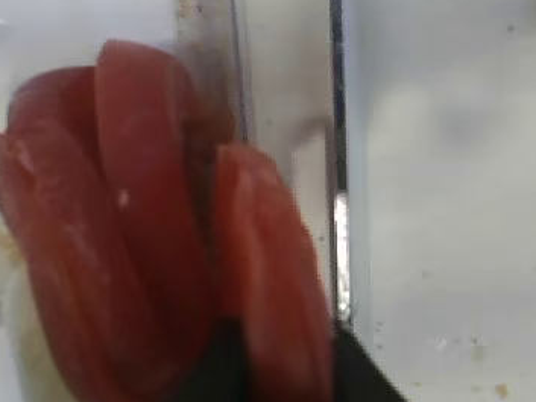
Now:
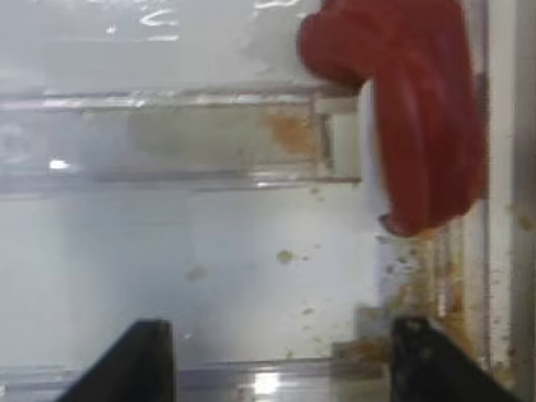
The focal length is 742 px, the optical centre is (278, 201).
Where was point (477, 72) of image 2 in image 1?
[271, 163]
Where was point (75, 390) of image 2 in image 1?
on the gripper
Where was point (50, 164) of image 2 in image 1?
out of view
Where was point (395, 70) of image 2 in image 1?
[62, 255]
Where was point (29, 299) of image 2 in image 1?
out of view
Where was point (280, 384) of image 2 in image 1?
out of view
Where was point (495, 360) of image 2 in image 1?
out of view
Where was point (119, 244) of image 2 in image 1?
out of view
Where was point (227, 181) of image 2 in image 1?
out of view
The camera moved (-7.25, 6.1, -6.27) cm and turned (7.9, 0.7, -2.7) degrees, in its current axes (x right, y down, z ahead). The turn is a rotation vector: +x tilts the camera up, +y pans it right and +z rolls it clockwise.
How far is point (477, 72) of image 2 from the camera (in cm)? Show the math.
Same point in image 1: (271, 163)
Lens distortion: small
Without the rotation = (271, 163) rotated by (-7.9, -0.7, 2.7) degrees = (261, 265)
Parallax in x = 261 - 477 = -216 px
Pixels from centre = 261 - 278 = -17 px
Depth = (focal length × move right - pixels from centre × move ahead) / parallax = (742 × (-7.25) - (-17) × (-6.27)) / (-216) = (-5379.5 - 106.59) / (-216) = -5486.09 / (-216) = 25.4 cm
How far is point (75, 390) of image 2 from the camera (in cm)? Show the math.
Same point in image 1: it moves with the camera, so can't triangulate
Estimated depth ≈ 9.3 cm
